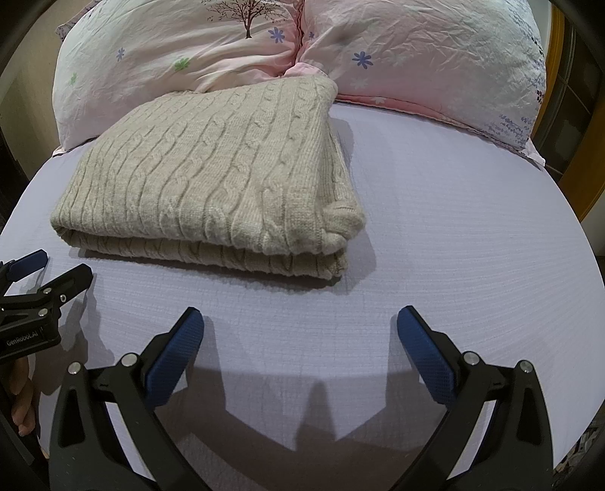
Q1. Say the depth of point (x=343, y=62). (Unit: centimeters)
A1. 22.3 cm.

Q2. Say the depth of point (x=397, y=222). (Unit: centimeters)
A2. 14.0 cm.

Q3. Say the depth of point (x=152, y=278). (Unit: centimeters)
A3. 11.2 cm.

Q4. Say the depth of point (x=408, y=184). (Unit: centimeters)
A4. 16.4 cm.

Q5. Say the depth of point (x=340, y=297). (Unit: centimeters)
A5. 11.0 cm.

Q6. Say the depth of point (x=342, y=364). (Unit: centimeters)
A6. 9.1 cm.

